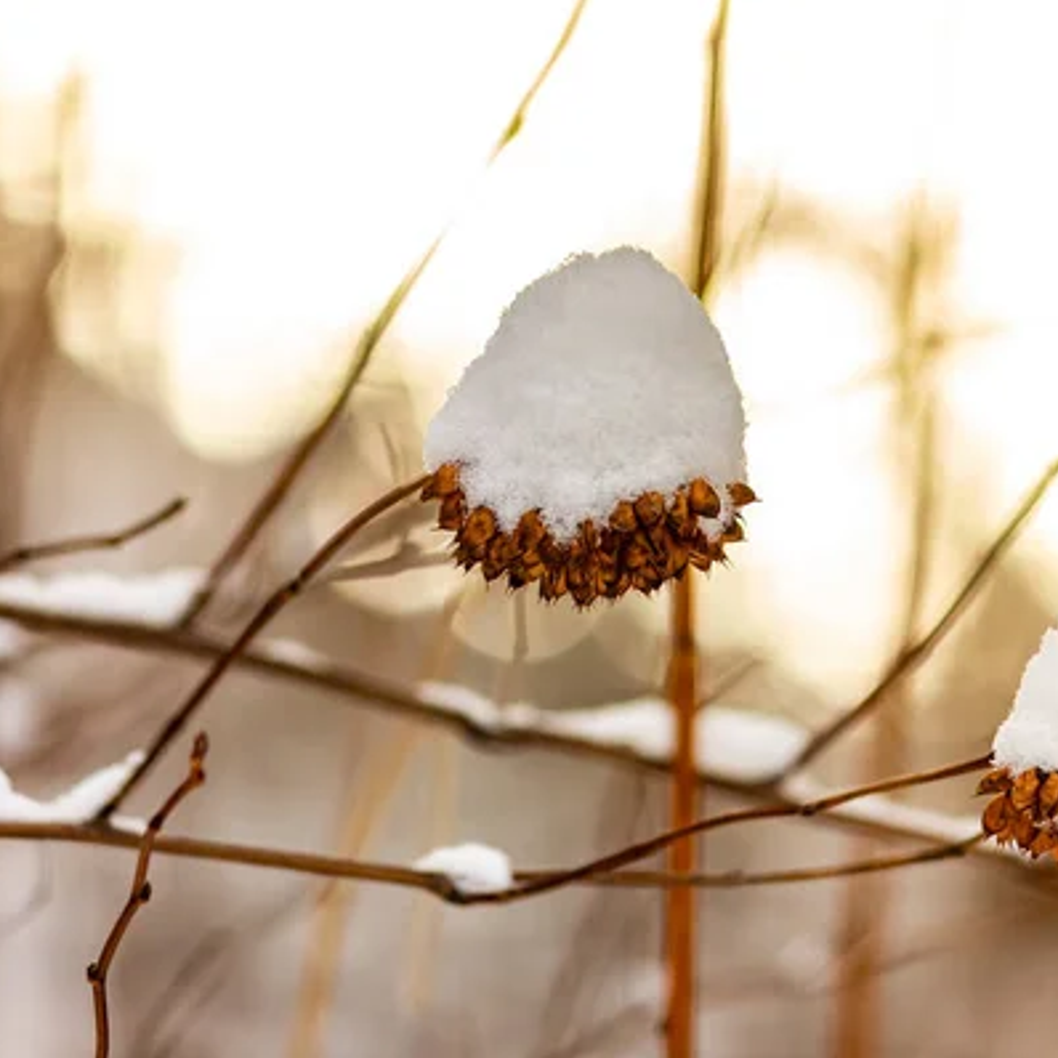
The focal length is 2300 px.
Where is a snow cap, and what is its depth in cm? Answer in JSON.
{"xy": [594, 397], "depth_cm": 29.3}
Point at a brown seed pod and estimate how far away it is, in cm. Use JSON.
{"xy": [594, 546], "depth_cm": 28.6}
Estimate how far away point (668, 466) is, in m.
0.287
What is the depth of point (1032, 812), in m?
0.291
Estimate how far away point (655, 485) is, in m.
0.286
